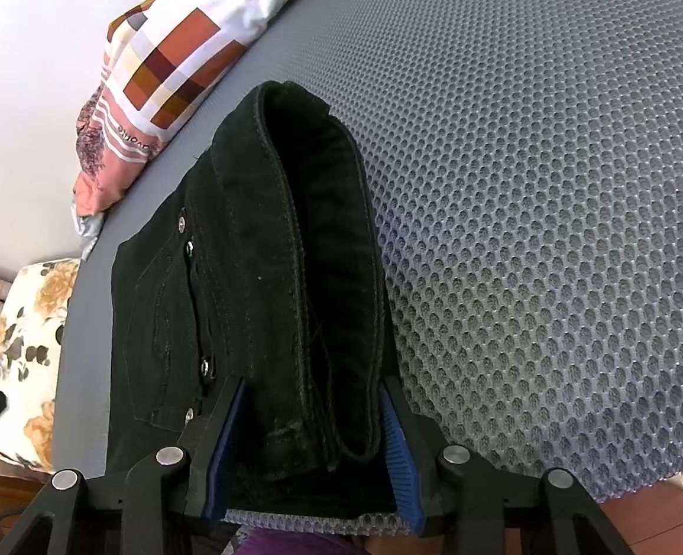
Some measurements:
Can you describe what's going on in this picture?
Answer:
A folded black garment lies on a grey mesh surface that looks like a mattress, with a gripper's two blue-padded fingers on either side of its near end. Patterned fabric items, which look like a pillow and a cushion, are off to the left near a pale wall.
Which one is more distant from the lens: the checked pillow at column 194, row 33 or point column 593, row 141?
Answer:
Farther: the checked pillow at column 194, row 33
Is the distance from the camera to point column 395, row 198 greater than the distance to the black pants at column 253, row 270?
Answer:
yes
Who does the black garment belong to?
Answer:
The photo can't tell us that.
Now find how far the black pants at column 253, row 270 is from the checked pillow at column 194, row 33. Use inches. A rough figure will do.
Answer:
Approximately 17 inches.
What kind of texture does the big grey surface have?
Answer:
It has a mesh texture made of many small, regularly repeated holes.
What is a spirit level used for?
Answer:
Checking whether a surface is level or upright.
